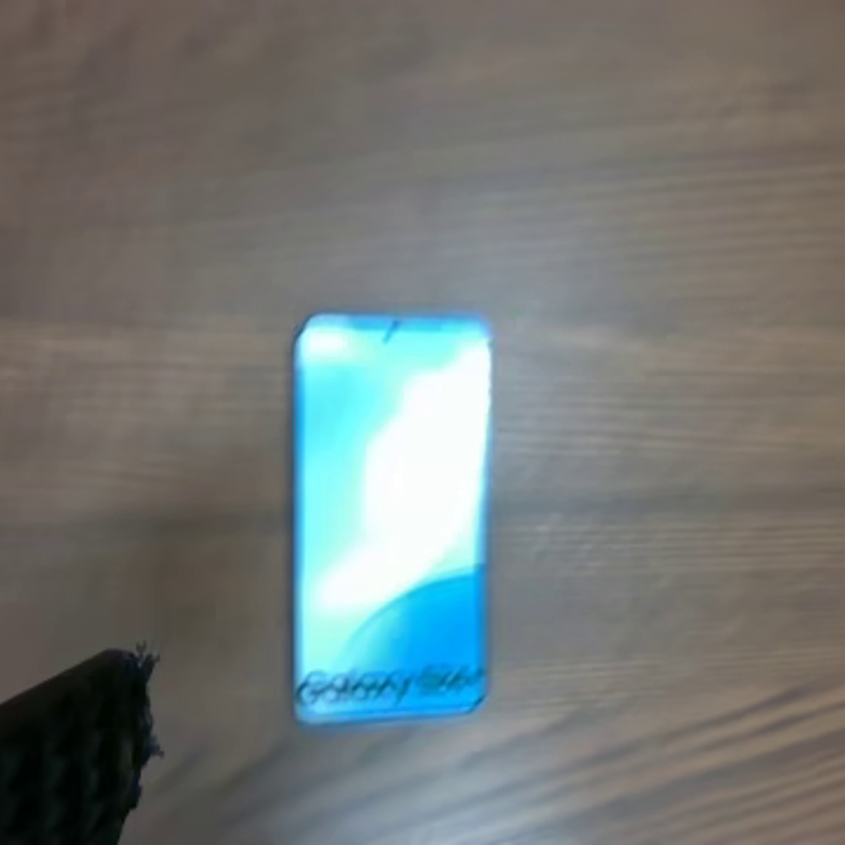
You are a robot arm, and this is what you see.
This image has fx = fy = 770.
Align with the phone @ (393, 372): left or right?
Left.
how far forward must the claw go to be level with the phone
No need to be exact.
Roughly 0.22 m.
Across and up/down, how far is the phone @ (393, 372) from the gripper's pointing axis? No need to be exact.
Left by 0.05 m, down by 0.05 m.
